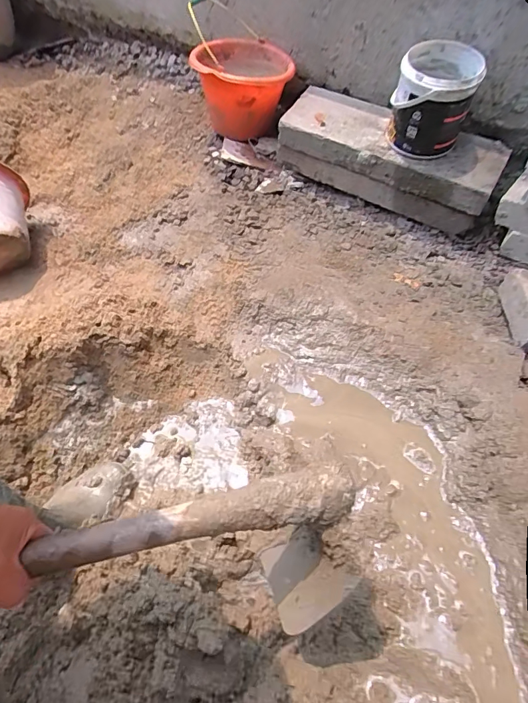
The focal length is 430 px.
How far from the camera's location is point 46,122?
1608 millimetres

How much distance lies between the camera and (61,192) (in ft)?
4.562

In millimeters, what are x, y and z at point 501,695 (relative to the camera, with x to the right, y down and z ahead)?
(335, 485, 610)

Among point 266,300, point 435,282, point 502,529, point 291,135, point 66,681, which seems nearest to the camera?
point 66,681

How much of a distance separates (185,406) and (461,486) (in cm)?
57.5

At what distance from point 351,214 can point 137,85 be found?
106.1 cm

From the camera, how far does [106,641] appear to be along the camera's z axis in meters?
0.625

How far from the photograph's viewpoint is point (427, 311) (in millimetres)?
1036

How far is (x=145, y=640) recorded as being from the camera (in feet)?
1.995

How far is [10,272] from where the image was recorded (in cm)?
119.7

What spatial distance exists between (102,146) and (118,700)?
157.0 cm

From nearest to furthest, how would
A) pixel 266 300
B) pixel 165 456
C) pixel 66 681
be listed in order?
pixel 66 681 < pixel 165 456 < pixel 266 300

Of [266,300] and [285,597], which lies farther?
[266,300]

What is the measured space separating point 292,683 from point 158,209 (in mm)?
1188

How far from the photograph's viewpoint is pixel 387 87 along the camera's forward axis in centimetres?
128.3

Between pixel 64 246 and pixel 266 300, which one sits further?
pixel 64 246

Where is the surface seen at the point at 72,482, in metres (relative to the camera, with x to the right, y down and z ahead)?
(-0.373, 0.255, 0.843)

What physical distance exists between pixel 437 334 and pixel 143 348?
648 mm

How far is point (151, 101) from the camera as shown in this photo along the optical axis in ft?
5.353

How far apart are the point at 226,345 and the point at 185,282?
0.215 metres

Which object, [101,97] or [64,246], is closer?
[64,246]

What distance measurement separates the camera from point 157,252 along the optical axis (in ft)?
3.866

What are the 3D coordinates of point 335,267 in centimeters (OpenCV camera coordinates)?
(18.7, -22.0, 113.1)
